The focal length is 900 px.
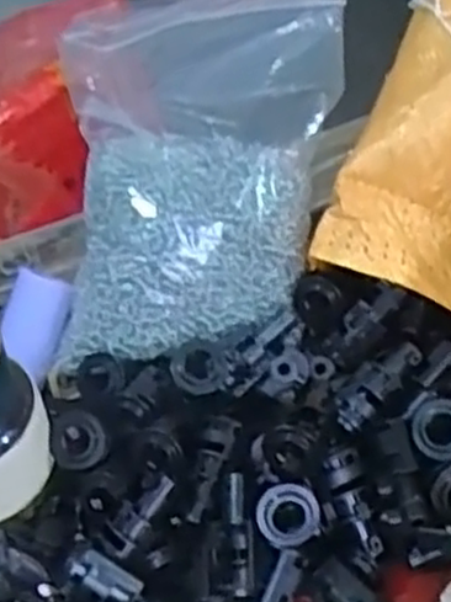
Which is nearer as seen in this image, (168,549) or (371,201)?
(168,549)

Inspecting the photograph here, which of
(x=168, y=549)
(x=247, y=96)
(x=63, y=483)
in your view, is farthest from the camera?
(x=247, y=96)

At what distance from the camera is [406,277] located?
1.460ft

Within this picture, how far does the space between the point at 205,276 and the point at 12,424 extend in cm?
11.7

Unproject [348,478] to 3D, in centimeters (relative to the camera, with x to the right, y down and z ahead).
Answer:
(5.5, 7.9, 39.6)

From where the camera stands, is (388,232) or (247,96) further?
(247,96)

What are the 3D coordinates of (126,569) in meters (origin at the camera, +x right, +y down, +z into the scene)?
(-0.044, 0.119, 0.390)

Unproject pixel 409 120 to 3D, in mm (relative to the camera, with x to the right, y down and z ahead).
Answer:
(90, -88, 451)

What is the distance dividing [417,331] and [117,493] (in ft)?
0.551

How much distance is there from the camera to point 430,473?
389 mm

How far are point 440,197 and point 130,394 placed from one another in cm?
18.6

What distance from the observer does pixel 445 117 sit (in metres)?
0.450

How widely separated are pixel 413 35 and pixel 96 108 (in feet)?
0.539

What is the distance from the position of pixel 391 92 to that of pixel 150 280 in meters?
0.154

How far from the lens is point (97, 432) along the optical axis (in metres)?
0.427

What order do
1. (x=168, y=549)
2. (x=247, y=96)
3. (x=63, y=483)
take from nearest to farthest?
(x=168, y=549)
(x=63, y=483)
(x=247, y=96)

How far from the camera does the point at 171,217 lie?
0.448 metres

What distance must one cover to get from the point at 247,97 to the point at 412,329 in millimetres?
151

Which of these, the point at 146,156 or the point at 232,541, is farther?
the point at 146,156

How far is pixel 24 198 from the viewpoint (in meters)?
0.839

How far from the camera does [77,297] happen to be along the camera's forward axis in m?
0.466

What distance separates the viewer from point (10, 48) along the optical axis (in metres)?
0.851

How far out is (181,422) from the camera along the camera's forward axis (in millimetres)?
425
